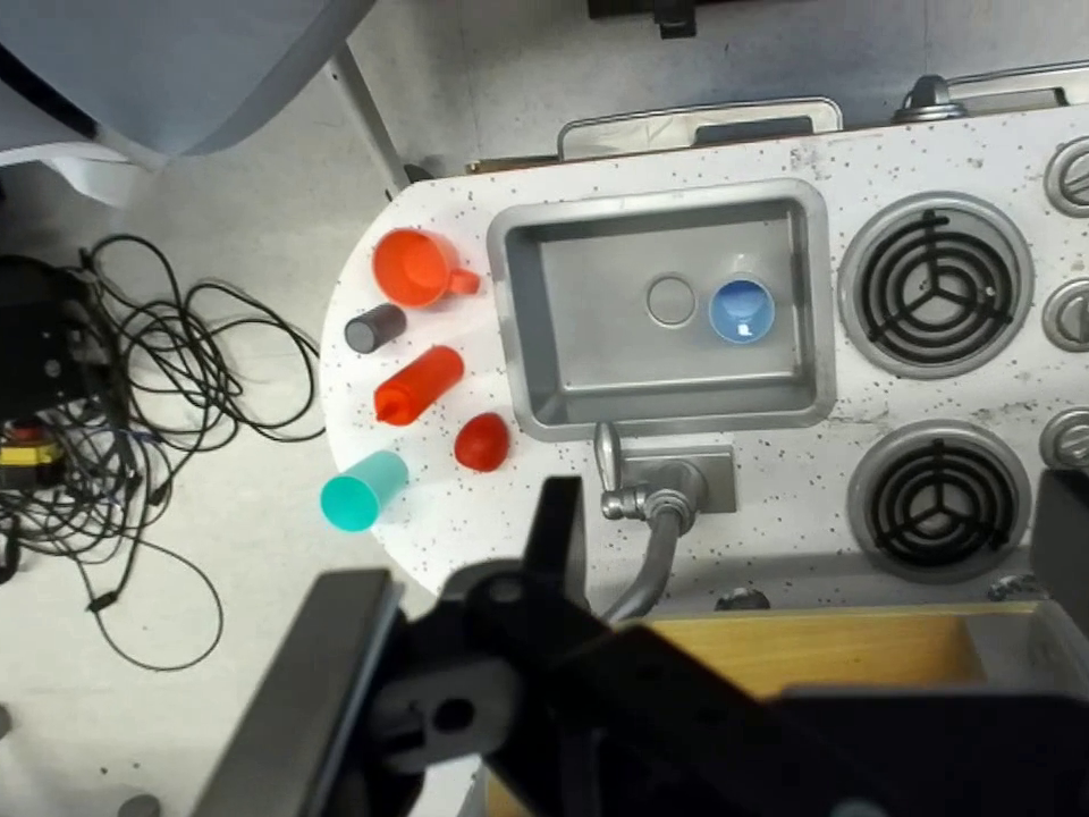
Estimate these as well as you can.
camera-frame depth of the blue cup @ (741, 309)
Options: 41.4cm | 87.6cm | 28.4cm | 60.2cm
60.2cm
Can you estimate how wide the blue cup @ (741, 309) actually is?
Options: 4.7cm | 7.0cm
4.7cm
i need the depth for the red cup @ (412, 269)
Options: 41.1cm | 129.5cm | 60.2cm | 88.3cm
60.2cm
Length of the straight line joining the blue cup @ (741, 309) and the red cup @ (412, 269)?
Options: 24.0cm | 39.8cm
24.0cm
